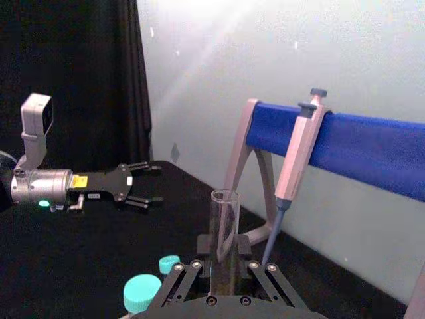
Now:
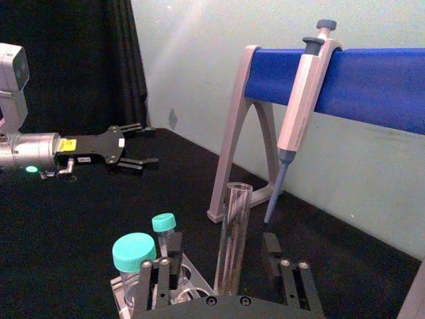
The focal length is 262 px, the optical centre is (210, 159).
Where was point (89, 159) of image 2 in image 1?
[98, 196]
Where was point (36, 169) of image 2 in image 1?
[48, 204]
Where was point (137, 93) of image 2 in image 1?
[142, 127]
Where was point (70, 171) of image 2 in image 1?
[80, 207]
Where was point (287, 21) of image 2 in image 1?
[285, 77]
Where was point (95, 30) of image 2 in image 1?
[107, 69]
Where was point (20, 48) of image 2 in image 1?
[48, 98]
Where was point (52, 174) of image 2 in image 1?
[61, 208]
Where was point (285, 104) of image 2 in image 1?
[283, 155]
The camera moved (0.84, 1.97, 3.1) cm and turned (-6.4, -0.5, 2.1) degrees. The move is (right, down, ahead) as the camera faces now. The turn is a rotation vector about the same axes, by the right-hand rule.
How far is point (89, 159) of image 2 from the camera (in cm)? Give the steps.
In image 1: (98, 196)
Lens distortion: small
Without the rotation = (98, 196) rotated by (6.4, 0.5, -2.1) degrees = (103, 170)
Shift in x = 103 − 89 = 14 px
Pixels from centre = 103 − 210 = -107 px
Depth = (focal length × move right − pixels from centre × move ahead) / shift = (262 × 0.84 − (-107) × 3.1) / 14 = (220.08 − (-331.7)) / 14 = 551.78 / 14 = 39.4 cm
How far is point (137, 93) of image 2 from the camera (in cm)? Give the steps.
In image 1: (142, 127)
Lens distortion: small
Without the rotation = (142, 127) rotated by (6.4, 0.5, -2.1) degrees = (141, 99)
Shift in y = 99 − 93 = 6 px, too small to triangulate
Estimated depth ≈ 99.7 cm
